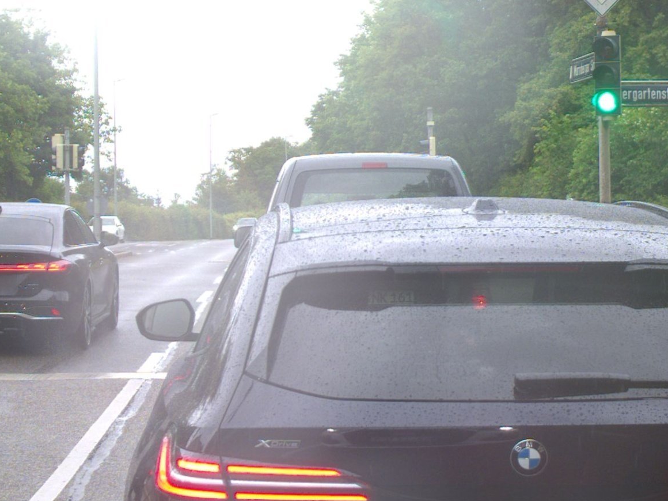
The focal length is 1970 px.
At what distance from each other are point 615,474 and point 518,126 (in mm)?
62184

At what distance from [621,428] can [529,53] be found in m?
61.2

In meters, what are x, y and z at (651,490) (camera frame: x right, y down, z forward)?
(0.69, 0.52, 4.28)

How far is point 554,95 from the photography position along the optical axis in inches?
2330

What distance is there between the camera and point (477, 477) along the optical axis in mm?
4285

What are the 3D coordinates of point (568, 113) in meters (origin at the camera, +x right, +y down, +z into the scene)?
(6.95, -4.02, 58.43)

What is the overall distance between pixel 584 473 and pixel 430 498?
1.11 feet

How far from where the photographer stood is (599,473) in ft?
13.9

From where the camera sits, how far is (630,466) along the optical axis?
4257 mm

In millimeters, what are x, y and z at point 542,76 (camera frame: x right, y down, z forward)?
(6735, -5555, 63509)

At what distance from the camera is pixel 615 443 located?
425cm

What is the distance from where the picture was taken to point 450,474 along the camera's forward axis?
4207 millimetres

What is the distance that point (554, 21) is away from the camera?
6350cm

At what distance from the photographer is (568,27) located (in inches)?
2485

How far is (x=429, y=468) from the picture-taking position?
4271 millimetres
